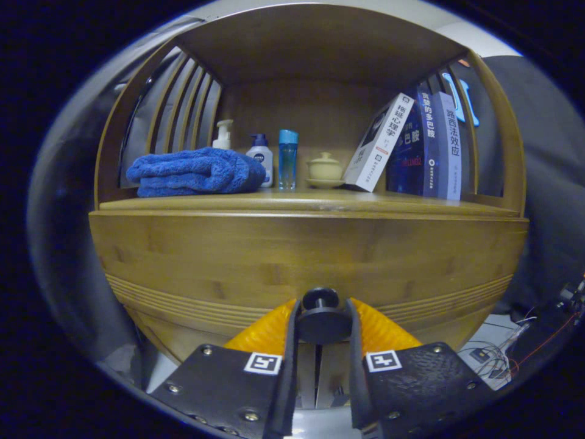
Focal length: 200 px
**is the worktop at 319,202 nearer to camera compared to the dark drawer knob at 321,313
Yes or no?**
No.

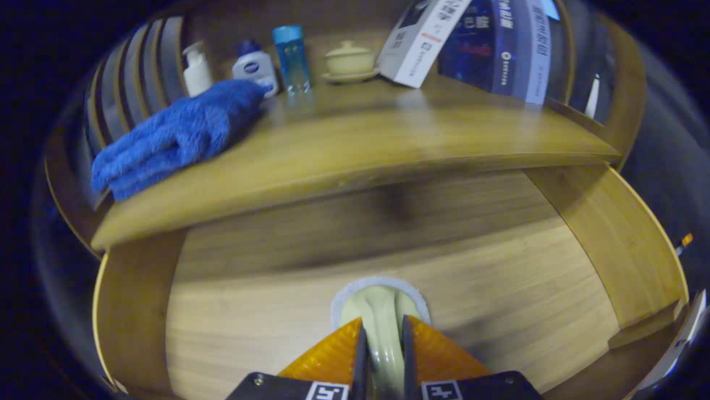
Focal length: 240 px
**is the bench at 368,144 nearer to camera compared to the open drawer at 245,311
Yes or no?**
Yes.

